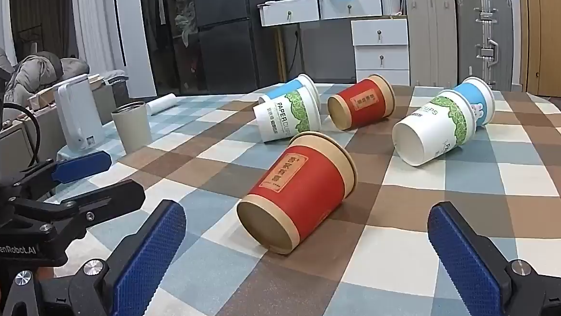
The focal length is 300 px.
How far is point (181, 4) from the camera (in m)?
2.31
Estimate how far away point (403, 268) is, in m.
0.18
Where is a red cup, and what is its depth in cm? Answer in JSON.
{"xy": [300, 190], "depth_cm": 21.1}
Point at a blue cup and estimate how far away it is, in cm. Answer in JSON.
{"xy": [477, 96], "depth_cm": 35.3}
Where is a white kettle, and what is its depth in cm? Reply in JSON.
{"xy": [77, 113], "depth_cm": 69.4}
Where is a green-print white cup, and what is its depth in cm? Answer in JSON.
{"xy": [287, 113], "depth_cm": 40.6}
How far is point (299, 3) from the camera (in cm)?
180.0
